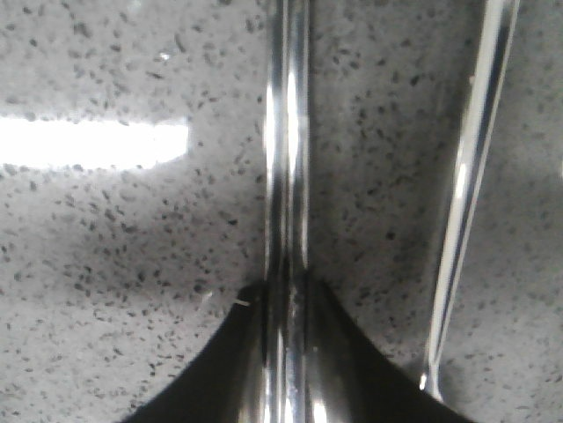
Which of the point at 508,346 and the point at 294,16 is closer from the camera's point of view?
the point at 294,16

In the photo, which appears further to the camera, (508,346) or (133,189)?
(508,346)

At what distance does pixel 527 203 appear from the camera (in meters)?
0.12

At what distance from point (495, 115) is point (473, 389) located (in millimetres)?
89

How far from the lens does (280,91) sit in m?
0.10

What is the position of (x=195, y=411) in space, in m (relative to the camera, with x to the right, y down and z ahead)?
(-0.012, 0.031, 0.064)

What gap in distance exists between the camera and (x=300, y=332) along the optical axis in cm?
12.5

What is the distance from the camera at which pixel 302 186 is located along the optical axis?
11.2 centimetres

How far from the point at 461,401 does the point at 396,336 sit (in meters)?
0.04

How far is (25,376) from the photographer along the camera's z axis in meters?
0.12

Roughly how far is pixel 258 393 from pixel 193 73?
72 mm

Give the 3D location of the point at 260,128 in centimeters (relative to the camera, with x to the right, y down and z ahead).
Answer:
(-0.4, -1.8, 10.6)

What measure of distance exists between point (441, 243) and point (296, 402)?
0.210 ft

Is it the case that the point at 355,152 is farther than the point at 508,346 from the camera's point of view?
No

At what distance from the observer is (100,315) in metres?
0.12

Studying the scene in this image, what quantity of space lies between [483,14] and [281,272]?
80mm

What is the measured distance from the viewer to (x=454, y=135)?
0.11m

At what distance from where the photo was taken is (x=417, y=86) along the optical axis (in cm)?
10.6

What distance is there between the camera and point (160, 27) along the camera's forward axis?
0.10 metres

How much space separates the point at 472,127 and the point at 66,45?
98 mm

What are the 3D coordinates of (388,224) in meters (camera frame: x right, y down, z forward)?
(0.030, 0.006, 0.118)
